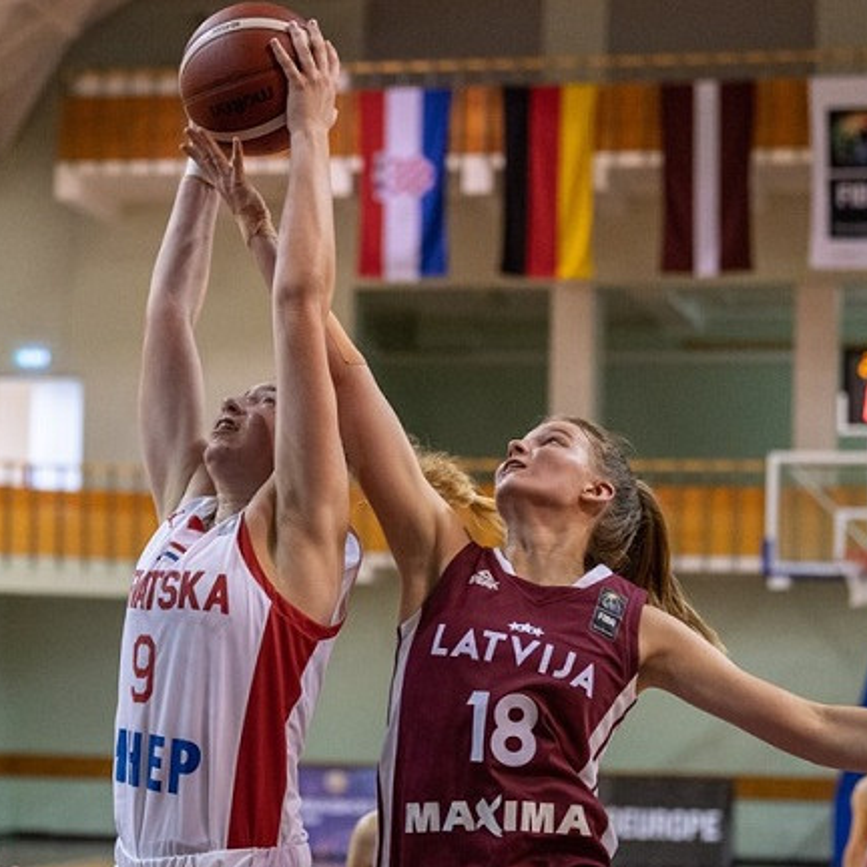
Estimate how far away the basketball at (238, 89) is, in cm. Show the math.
Opposite edges: (245, 2), (246, 156)
Real span ≈ 28.6 cm
Span in the image = √((246 − 245)² + (156 − 2)²) = 154 px
Focal length ≈ 2230 px
Depth = focal length × real span / span in the image = 2230 × 28.6 / 154 = 414.1 cm
